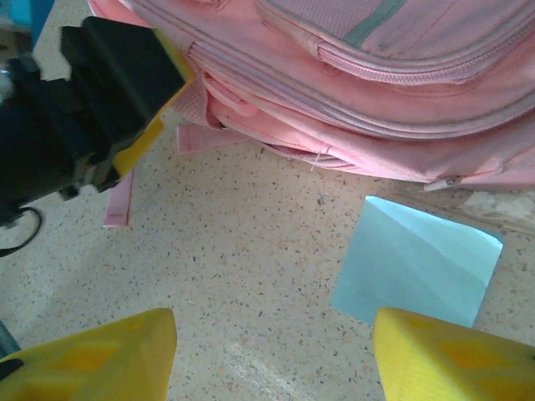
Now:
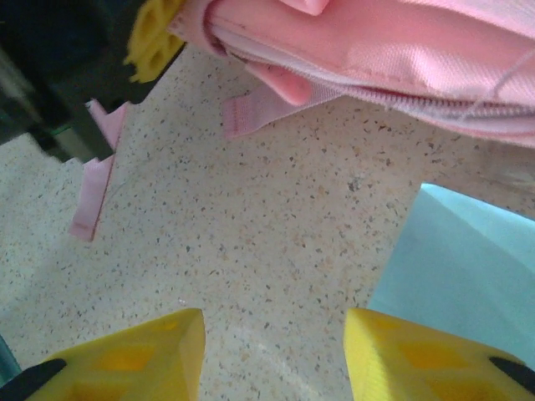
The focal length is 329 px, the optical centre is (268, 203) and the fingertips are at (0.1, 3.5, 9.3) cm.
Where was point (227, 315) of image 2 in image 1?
[229, 309]
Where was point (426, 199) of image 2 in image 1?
[369, 206]
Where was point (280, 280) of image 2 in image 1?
[269, 276]
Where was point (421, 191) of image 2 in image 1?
[366, 201]
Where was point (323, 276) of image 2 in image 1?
[302, 270]
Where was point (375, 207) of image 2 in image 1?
[337, 216]
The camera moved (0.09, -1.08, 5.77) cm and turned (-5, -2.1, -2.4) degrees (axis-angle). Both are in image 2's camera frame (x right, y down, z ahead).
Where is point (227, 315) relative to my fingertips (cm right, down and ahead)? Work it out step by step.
In image 1: (229, 309)
Lens distortion: small
Without the rotation = (229, 309) rotated by (5, 2.1, 2.4) degrees = (238, 276)
Disparity in y = 276 − 315 = -39 px
Pixels from centre = 276 − 203 = 73 px
Depth = (focal length × move down − pixels from centre × move ahead) ÷ disparity = (329 × (-1.08) − 73 × 5.77) ÷ (-39) = (-355.32 − 421.21) ÷ (-39) = -776.53 ÷ (-39) = 19.9 cm
Right of the camera = (x − centre x) × depth ÷ focal length = (227 − 268) × 19.9 ÷ 329 = -2.5 cm
Down from the camera = (y − centre y) × depth ÷ focal length = (315 − 203) × 19.9 ÷ 329 = 6.8 cm
From the fingertips = (right, down, depth) − fingertips = (-2.5, 6.8, 19.9) − (0.1, 3.5, 9.3) = (-2.6, 3.3, 10.6) cm
Would closing now pinch that exact spot? no
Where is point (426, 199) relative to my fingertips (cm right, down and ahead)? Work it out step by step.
In image 1: (369, 206)
Lens distortion: small
Without the rotation = (369, 206) rotated by (5, 2.1, 2.4) degrees = (383, 182)
Disparity in x = 383 − 426 = -43 px
Pixels from centre = 383 − 268 = 115 px
Depth = (focal length × move right − pixels from centre × move ahead) ÷ disparity = (329 × 0.09 − 115 × 5.77) ÷ (-43) = (29.61 − 663.55) ÷ (-43) = -633.94 ÷ (-43) = 14.7 cm
Right of the camera = (x − centre x) × depth ÷ focal length = (426 − 268) × 14.7 ÷ 329 = 7.1 cm
Down from the camera = (y − centre y) × depth ÷ focal length = (199 − 203) × 14.7 ÷ 329 = -0.2 cm
From the fingertips = (right, down, depth) − fingertips = (7.1, -0.2, 14.7) − (0.1, 3.5, 9.3) = (7.0, -3.7, 5.4) cm
Would closing now pinch that exact spot? no
